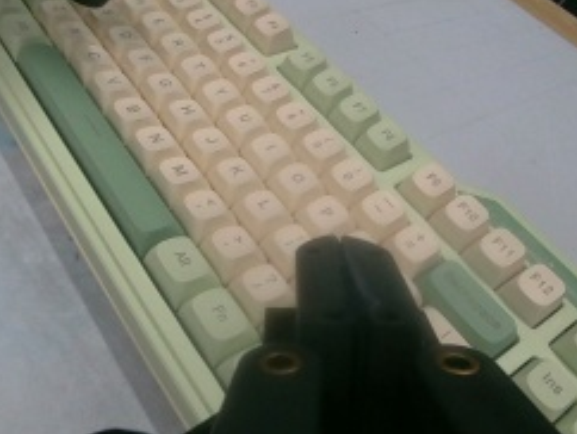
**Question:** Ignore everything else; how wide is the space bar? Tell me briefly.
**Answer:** Something like 1.7 centimeters.

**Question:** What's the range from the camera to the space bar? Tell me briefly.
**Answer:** Looks like 17.9 centimeters.

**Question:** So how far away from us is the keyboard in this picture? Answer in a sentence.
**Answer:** The depth is 20.1 centimeters.

